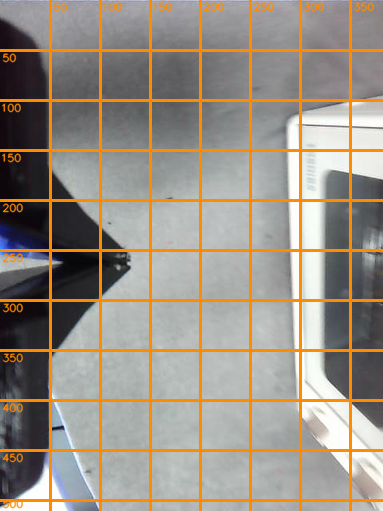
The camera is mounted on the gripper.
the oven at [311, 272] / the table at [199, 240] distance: 11.3 cm
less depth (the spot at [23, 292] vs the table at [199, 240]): the spot at [23, 292]
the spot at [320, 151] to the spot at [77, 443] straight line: 37.8 cm
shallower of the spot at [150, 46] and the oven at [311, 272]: the spot at [150, 46]
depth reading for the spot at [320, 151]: 28.9 cm
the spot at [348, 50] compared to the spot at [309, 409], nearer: the spot at [348, 50]
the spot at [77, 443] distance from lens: 39.3 cm
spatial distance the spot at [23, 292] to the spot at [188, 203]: 27.8 cm
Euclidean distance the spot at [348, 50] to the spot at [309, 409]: 38.8 cm
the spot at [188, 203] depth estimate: 34.2 cm
